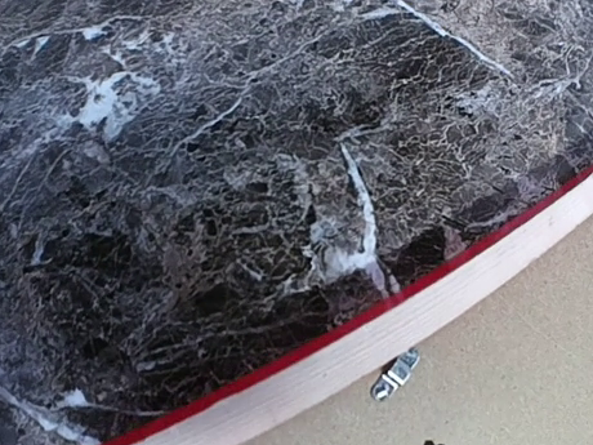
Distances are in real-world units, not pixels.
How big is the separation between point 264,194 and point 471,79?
117mm

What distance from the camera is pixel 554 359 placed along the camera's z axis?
183mm

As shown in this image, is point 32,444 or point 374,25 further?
point 374,25

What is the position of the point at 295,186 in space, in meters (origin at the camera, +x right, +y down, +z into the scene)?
(0.000, -0.014, 0.168)

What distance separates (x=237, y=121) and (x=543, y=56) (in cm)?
17.7

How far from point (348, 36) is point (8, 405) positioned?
0.676 ft

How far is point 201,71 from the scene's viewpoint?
0.166 meters

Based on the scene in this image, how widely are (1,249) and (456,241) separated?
0.183m

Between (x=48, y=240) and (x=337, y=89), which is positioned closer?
(x=48, y=240)

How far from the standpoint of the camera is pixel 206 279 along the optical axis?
6.12 inches

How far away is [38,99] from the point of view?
150mm

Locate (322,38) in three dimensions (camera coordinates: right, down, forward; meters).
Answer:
(0.012, -0.079, 0.180)

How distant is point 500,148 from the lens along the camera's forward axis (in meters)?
0.193

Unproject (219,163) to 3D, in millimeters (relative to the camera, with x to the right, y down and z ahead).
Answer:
(-28, -22, 162)

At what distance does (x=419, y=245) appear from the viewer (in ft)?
0.577

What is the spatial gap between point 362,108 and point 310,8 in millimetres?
52

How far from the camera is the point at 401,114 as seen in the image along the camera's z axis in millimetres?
183

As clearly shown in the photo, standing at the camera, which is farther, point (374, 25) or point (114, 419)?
point (374, 25)

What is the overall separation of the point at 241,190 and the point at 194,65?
2.16 inches

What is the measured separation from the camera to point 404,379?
163 millimetres

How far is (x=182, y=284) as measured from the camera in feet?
0.503
